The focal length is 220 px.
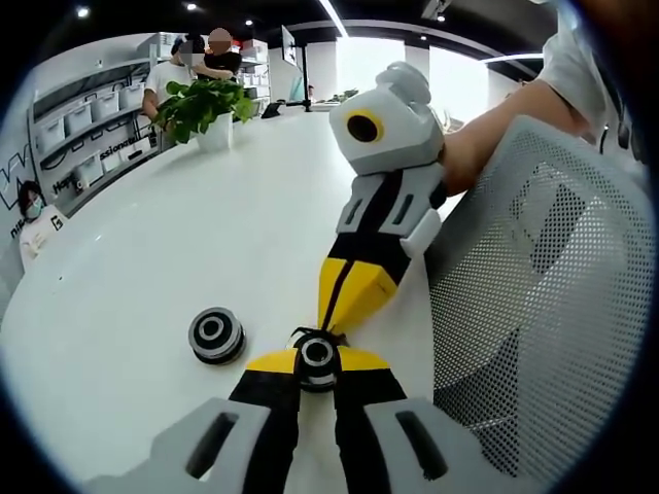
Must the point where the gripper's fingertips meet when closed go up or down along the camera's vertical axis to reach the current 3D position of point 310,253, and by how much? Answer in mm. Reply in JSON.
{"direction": "up", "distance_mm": 57}

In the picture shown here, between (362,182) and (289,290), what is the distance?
0.368 feet

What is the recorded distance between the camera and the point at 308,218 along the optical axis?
27.0cm

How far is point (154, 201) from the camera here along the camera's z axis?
357 mm

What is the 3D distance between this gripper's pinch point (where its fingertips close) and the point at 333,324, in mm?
17

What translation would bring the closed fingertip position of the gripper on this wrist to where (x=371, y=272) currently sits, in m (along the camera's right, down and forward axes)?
(0.021, -0.047, 0.004)

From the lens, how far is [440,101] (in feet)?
12.109

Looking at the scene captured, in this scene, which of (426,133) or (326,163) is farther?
(326,163)

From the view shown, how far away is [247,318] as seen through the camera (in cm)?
16.3

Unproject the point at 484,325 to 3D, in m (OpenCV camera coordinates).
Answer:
(0.125, 0.059, 0.133)

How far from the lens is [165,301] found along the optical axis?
0.561 ft

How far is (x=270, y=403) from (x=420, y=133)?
0.164 metres

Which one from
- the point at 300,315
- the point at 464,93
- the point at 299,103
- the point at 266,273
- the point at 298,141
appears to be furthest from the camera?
the point at 464,93

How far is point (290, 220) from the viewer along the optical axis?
0.268 metres

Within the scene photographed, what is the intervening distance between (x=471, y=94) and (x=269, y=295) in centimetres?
586.0

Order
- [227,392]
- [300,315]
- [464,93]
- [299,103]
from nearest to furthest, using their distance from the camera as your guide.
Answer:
[227,392]
[300,315]
[299,103]
[464,93]

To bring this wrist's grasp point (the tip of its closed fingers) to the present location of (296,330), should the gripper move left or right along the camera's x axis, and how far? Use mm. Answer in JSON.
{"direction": "left", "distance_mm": 25}

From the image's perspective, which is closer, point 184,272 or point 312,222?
point 184,272

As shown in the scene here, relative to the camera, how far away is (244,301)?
176 mm

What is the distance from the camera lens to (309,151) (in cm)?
51.1

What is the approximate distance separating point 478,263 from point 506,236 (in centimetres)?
3.8

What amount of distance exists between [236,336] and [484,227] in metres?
0.228

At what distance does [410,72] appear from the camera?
10.8 centimetres

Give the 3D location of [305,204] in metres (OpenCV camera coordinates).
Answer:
(-0.031, -0.066, 0.299)

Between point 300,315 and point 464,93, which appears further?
point 464,93

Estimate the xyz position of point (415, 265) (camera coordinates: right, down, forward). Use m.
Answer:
(0.088, 0.013, 0.206)

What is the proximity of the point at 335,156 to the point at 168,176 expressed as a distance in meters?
0.479
